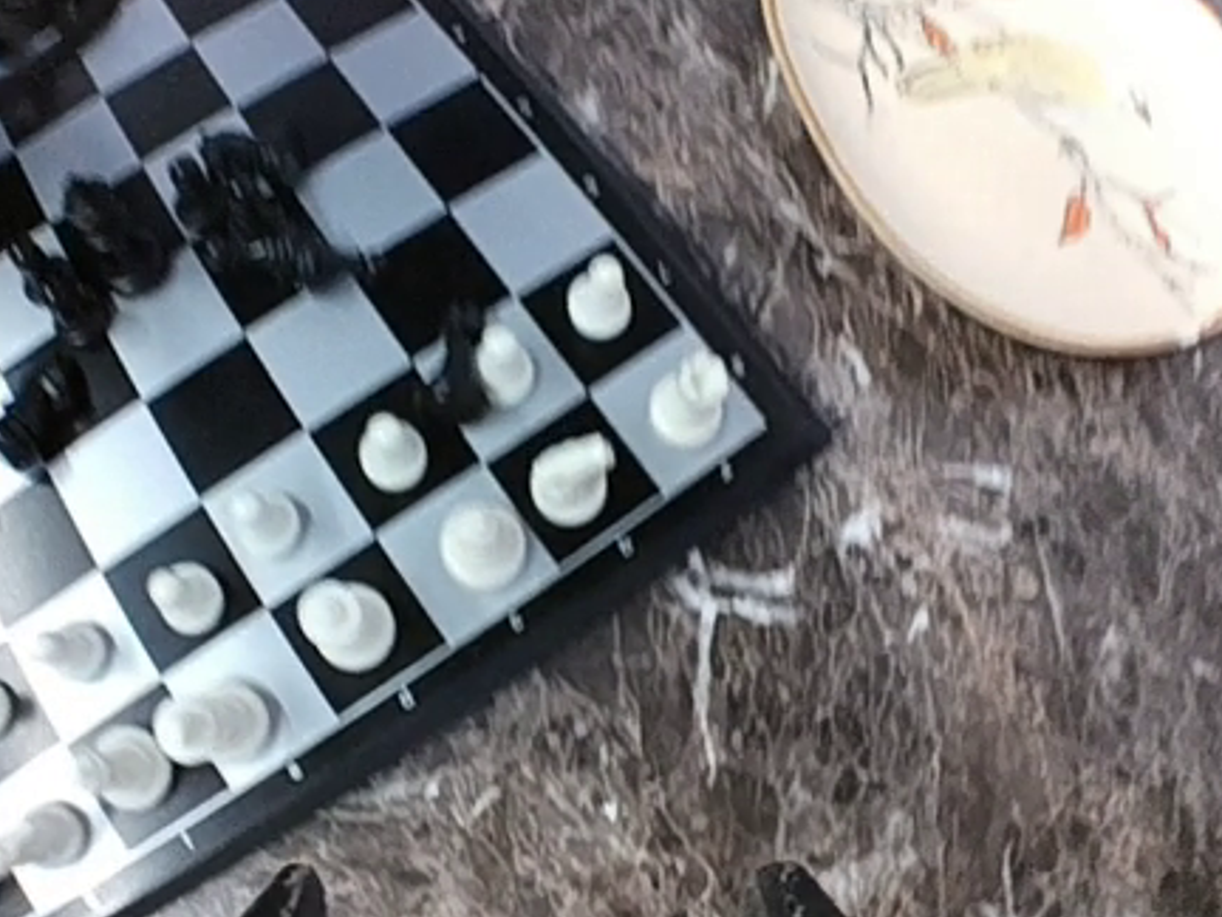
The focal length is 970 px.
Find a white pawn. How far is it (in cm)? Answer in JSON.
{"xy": [598, 292], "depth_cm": 24.3}
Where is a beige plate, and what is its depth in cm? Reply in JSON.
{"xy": [1025, 100], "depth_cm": 28.5}
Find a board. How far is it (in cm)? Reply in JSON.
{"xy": [284, 9], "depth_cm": 27.3}
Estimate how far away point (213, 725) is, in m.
0.202
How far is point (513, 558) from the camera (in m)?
0.223
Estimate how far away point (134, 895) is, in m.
0.200
